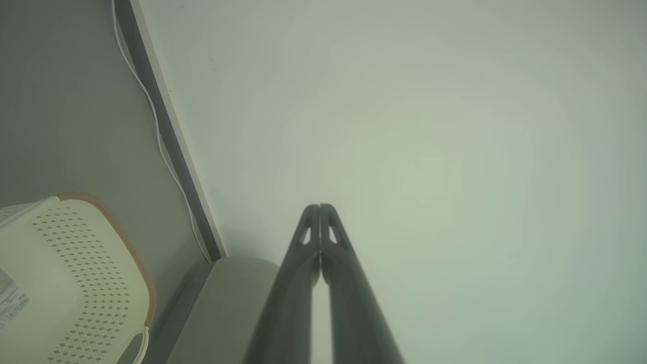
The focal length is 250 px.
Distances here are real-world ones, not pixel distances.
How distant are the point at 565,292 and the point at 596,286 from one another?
11.7cm

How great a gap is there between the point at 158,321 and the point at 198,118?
0.575 metres

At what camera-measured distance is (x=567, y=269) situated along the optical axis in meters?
0.885

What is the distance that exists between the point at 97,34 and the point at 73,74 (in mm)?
132

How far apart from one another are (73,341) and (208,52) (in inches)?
26.56

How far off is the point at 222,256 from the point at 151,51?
2.280 feet

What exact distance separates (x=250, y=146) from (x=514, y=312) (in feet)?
4.088

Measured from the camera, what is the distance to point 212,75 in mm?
630

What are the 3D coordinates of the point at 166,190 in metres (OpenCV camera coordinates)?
(-0.484, -0.008, 0.731)

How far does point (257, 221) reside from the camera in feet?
2.838

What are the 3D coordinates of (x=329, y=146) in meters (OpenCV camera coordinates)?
(0.012, -0.137, 0.718)

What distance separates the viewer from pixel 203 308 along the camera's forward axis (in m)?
0.662

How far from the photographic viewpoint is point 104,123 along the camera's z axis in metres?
0.532

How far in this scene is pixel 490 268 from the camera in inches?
35.69

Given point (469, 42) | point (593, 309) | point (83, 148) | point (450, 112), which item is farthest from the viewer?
point (593, 309)

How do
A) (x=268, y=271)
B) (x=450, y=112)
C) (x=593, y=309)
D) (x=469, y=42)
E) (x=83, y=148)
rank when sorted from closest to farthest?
(x=83, y=148), (x=469, y=42), (x=450, y=112), (x=268, y=271), (x=593, y=309)

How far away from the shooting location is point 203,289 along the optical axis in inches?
28.50

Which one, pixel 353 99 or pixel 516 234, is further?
pixel 516 234

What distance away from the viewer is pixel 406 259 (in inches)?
35.99

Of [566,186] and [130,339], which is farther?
[566,186]

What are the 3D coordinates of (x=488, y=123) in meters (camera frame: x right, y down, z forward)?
(0.452, -0.195, 0.669)

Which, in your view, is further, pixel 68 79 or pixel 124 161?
pixel 124 161

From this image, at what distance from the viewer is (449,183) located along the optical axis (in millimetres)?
764
